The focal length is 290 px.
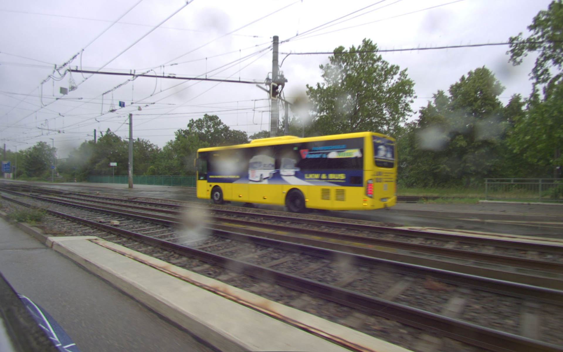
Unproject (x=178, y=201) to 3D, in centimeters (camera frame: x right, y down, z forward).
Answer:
(-577, 151, 1704)

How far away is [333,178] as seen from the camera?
1084cm

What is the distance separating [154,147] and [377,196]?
75.4 metres

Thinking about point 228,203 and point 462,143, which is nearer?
point 228,203

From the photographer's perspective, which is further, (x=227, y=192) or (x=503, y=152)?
(x=503, y=152)

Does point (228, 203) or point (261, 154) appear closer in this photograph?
point (261, 154)

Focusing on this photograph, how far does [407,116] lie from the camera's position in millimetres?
27548

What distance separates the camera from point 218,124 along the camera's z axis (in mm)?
66099

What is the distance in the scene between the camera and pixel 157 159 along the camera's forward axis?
62.9 meters

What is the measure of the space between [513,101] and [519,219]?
66.9ft

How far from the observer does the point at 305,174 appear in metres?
11.7

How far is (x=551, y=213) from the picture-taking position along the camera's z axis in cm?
1130

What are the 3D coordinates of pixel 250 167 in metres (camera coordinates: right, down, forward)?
(-1.24, -0.37, 13.77)

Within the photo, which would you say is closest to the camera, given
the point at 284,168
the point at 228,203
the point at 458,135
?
the point at 284,168

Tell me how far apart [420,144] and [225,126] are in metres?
55.6

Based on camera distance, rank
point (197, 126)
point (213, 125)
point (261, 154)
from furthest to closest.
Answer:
point (213, 125) > point (197, 126) > point (261, 154)

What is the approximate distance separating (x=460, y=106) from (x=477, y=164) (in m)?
5.80

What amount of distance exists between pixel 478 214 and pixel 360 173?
626 centimetres

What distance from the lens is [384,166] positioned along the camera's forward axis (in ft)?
31.4

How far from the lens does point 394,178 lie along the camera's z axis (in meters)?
9.37

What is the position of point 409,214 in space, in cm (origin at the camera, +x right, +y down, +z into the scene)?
(416, 122, 919)

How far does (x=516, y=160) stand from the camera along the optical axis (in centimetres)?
2957

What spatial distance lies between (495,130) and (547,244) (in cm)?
2612
